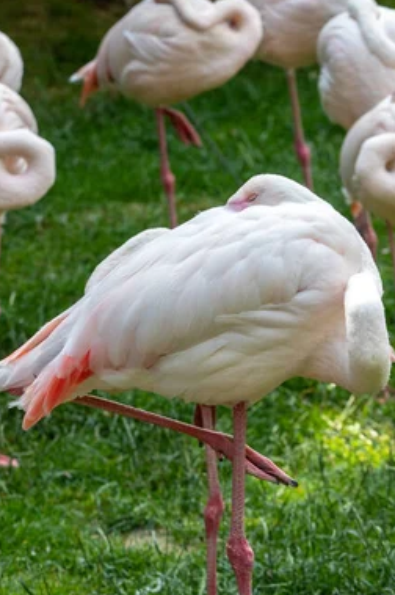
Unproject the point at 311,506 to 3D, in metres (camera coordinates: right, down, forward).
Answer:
(0.37, 0.68, 9.76)

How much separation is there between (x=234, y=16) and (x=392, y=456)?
3.73 metres

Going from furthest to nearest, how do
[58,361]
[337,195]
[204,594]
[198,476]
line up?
[337,195] > [198,476] > [204,594] > [58,361]

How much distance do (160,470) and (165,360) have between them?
12.3ft

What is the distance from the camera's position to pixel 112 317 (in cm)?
704

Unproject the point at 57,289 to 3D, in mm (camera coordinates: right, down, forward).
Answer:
(-643, -36, 13644)

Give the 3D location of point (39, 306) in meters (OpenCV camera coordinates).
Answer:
(-0.70, 0.04, 13.17)

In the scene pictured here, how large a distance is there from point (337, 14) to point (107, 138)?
12.6 feet

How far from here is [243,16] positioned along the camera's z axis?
13946 millimetres

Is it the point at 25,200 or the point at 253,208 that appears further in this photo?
the point at 25,200

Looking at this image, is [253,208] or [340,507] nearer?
[253,208]

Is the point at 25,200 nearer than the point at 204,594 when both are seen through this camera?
No

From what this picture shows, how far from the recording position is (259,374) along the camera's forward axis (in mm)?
6958

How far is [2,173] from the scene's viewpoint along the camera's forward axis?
11.0m

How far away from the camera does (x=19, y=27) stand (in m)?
20.9

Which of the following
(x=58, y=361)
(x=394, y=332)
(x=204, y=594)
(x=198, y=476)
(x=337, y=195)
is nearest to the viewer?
(x=58, y=361)

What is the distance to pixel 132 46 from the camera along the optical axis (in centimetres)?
1398

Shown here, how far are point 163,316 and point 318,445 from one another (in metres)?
4.31

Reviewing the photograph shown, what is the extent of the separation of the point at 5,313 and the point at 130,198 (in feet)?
12.4

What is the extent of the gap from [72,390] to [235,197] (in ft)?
2.32

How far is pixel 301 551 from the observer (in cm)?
922

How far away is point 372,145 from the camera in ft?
35.7

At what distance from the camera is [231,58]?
45.9ft
